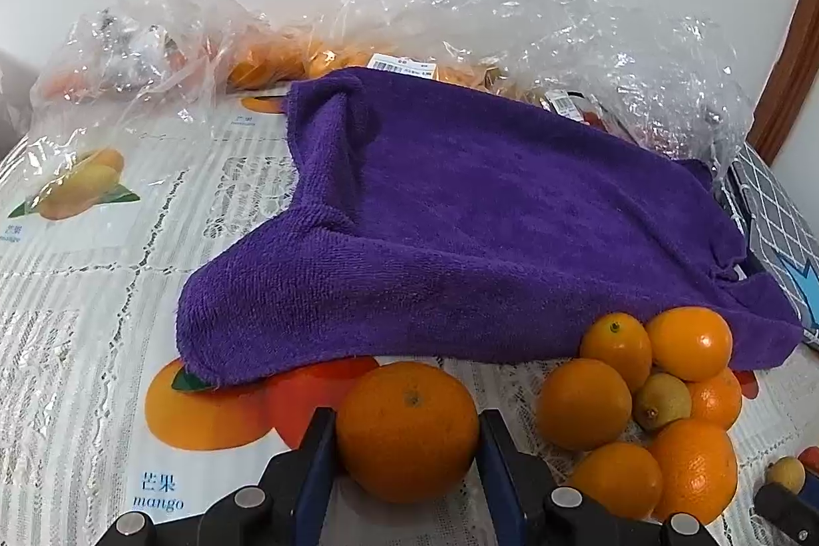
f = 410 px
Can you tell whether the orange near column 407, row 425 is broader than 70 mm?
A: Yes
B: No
B
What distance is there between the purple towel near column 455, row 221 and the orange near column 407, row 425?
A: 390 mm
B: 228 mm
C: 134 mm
C
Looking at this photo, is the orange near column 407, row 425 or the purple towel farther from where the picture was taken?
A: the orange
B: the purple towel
B
